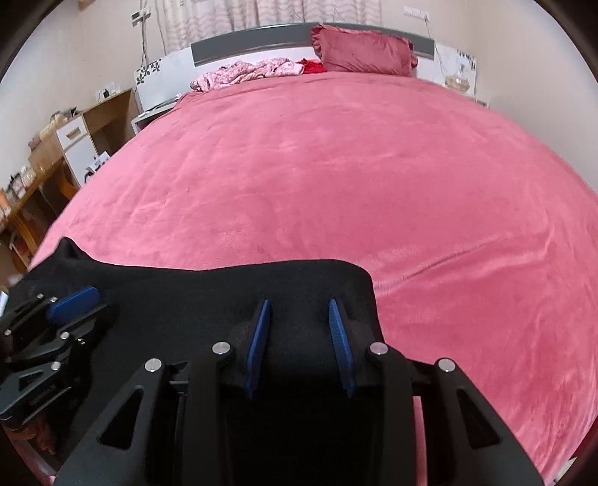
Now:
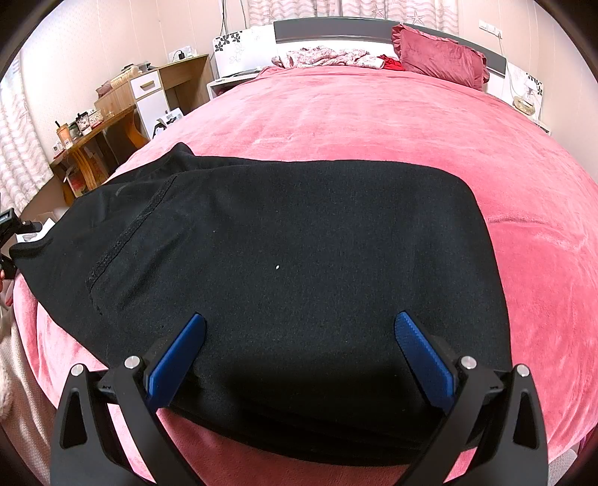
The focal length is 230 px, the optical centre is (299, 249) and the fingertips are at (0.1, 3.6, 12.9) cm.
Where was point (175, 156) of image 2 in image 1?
[59, 261]
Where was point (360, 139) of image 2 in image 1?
[235, 186]
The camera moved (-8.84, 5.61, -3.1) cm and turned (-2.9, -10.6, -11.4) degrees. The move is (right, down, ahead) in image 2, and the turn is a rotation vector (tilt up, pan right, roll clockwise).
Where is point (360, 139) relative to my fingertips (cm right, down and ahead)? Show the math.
In image 1: (235, 186)
Lens distortion: too large to triangulate
Estimated depth ≈ 26.8 cm
Right of the camera ≈ 8.0 cm
Down from the camera ≈ -14.3 cm
Offset = (right, down, depth) - fingertips = (8.0, -14.3, 26.8) - (0.1, 3.6, 12.9) = (7.9, -17.9, 13.9) cm
Between the fingers? no
